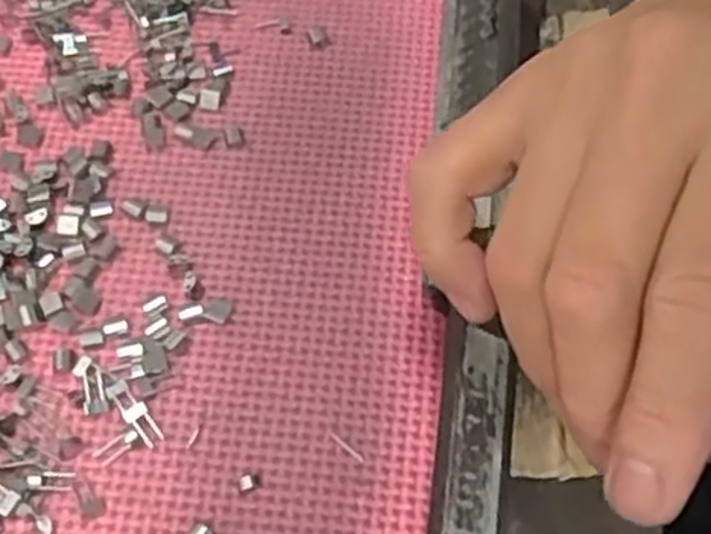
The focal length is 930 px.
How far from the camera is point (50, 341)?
25.7cm

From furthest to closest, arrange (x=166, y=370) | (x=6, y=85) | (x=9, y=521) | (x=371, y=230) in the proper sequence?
(x=6, y=85) → (x=371, y=230) → (x=166, y=370) → (x=9, y=521)

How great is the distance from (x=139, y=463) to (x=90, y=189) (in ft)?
0.294

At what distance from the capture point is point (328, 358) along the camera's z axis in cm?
25.3

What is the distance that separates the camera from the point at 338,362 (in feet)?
0.829

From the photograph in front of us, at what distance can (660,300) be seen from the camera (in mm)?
164

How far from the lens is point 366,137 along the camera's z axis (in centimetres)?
29.6

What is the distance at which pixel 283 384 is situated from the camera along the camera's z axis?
24.9cm

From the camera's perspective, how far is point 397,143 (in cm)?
29.5

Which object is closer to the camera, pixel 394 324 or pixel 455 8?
pixel 394 324

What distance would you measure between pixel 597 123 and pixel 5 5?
23.2 cm

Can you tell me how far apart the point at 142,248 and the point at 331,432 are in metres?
0.082

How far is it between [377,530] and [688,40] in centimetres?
13.2

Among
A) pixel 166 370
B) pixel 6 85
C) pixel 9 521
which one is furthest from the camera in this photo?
pixel 6 85

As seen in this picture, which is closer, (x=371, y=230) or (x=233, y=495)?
(x=233, y=495)

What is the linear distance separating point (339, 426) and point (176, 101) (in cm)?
12.3

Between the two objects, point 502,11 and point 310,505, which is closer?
point 310,505

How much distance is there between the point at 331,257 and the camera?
27.1 cm

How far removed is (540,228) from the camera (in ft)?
0.606

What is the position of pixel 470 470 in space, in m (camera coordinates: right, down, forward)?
(0.028, 0.050, 0.224)

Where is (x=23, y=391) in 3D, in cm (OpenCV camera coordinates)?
(-8.9, 3.4, 24.7)

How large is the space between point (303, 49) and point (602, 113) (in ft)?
0.513

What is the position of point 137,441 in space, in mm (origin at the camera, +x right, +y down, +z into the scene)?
(-57, 46, 239)
